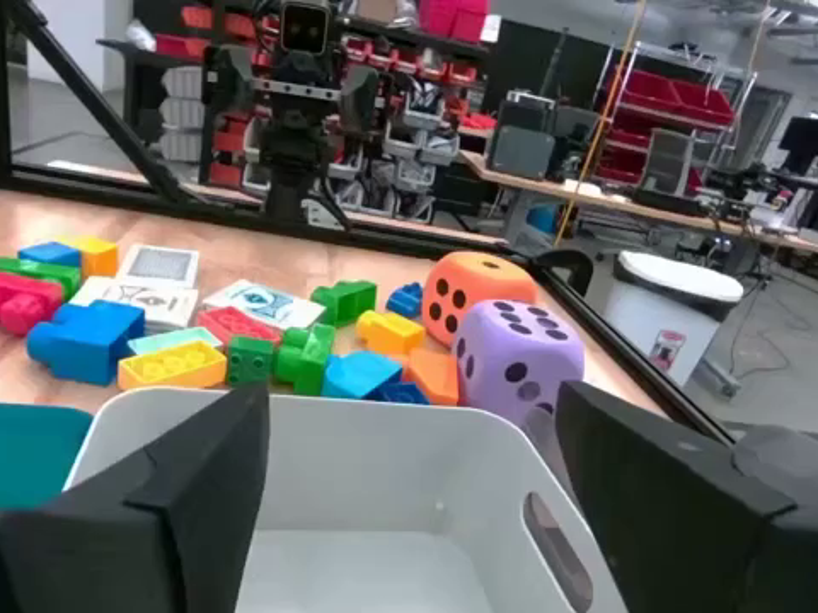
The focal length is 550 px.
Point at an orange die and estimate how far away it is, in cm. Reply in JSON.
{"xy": [472, 278], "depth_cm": 49.1}
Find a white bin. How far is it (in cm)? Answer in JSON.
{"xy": [392, 533], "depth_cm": 29.8}
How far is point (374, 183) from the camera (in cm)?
244.8
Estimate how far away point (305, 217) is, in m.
0.738
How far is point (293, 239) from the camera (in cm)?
72.3
